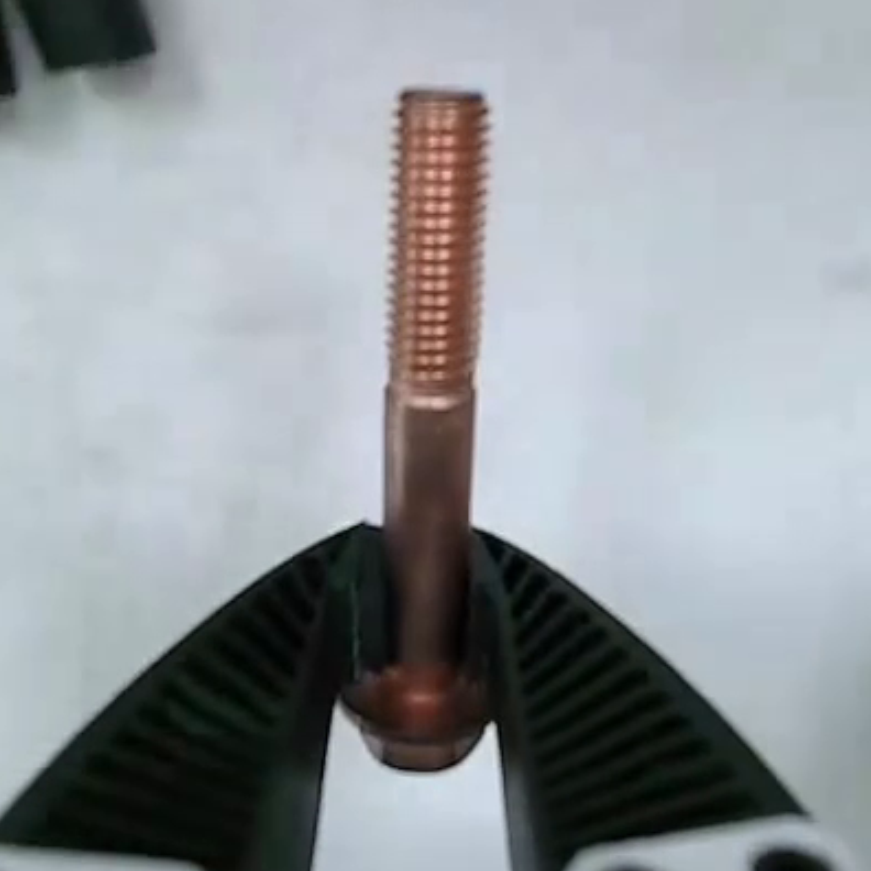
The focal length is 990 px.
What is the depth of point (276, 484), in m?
0.201
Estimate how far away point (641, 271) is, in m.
0.187
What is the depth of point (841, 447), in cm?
20.2
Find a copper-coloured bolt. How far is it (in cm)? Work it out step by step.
Location: (421, 711)
Edges: (416, 768), (419, 91)
Size in the image = sqrt((419 - 416)**2 + (768 - 91)**2) = 677 px
Actual size ~ 8.3 cm
Depth = focal length * actual size / size in the image = 990 * 8.3 / 677 = 12.1 cm
